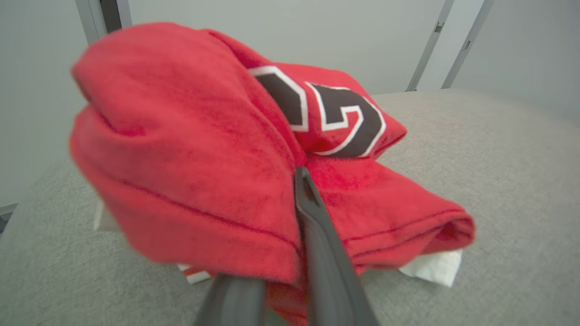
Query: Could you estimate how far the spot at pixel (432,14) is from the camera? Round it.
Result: 81 centimeters
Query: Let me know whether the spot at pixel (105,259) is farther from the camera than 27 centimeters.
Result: No
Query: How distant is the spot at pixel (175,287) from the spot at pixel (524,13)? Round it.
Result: 116 centimeters
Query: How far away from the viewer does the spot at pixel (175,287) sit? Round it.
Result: 12 centimeters
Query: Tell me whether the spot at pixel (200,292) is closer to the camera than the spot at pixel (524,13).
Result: Yes
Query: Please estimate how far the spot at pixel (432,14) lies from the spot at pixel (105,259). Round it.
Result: 113 centimeters
